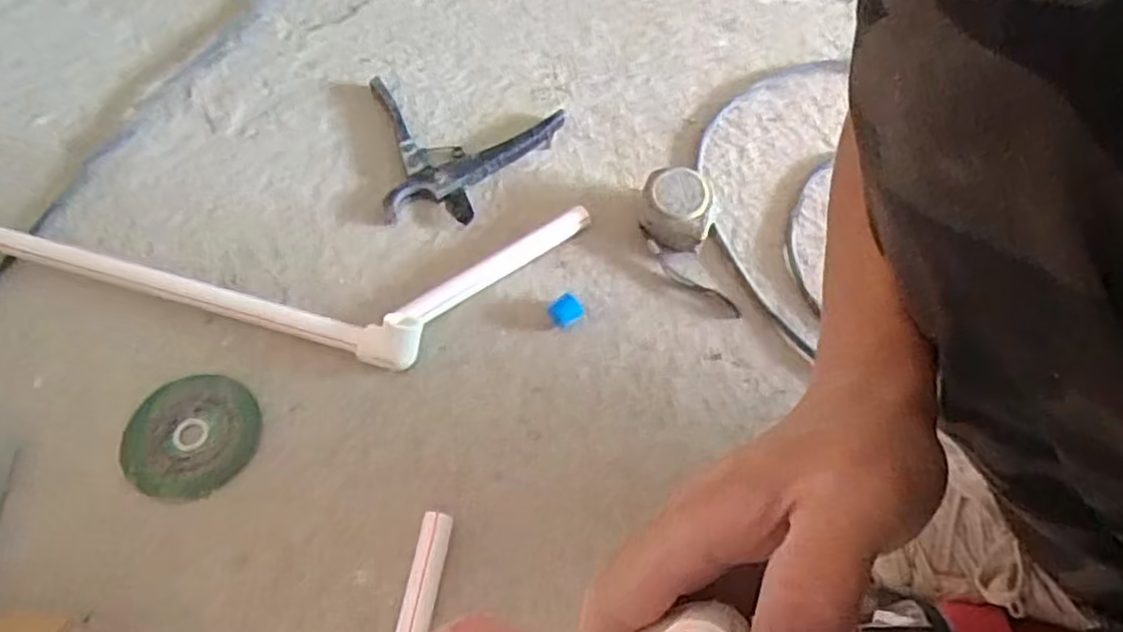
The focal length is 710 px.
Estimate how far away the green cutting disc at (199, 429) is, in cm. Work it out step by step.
Edges: (122, 437), (261, 437)
Physical size parallel to the image plane ≈ 10.1 cm
Size in the image = 261 - 122 = 139 px
Distance = focal length · physical size / size in the image = 710 · 10.1 / 139 = 51.6 cm
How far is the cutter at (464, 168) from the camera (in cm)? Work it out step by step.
Edges: (387, 115), (566, 116)
Physical size parallel to the image plane ≈ 16.3 cm
Size in the image = √((566 - 387)² + (116 - 115)²) = 179 px
Distance = focal length · physical size / size in the image = 710 · 16.3 / 179 = 64.7 cm
